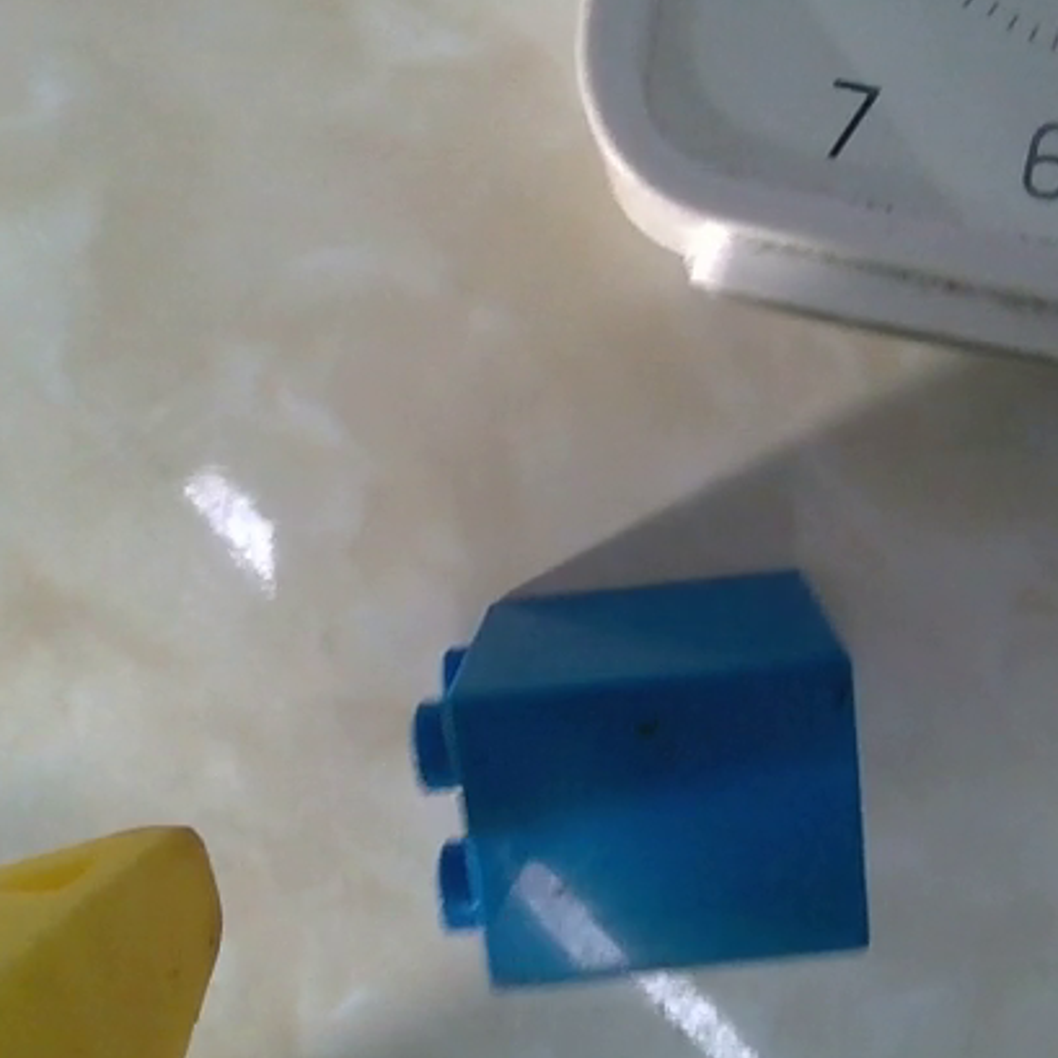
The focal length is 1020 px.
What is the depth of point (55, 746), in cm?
12.8
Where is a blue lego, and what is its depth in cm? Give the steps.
Location: (663, 779)
Edge pixels: (462, 798), (858, 755)
Size in pixels = √((858 − 462)² + (798 − 755)²) = 398 px
Real size ≈ 3.8 cm
Depth = focal length × real size ÷ size in pixels = 1020 × 3.8 ÷ 398 = 9.7 cm
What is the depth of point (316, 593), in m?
0.125
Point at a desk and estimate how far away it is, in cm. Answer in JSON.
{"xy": [161, 275], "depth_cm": 11.7}
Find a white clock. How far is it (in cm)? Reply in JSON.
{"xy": [1038, 97], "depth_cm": 8.8}
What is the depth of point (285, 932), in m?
0.134
